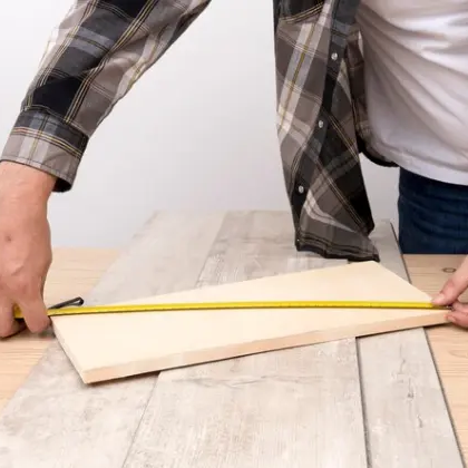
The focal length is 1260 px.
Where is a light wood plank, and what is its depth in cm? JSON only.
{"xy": [242, 325], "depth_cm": 151.5}
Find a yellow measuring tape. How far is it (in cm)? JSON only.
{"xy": [241, 304], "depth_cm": 157.5}
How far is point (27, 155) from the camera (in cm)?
155.7
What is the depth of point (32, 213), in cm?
152.2
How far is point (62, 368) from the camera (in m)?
1.445
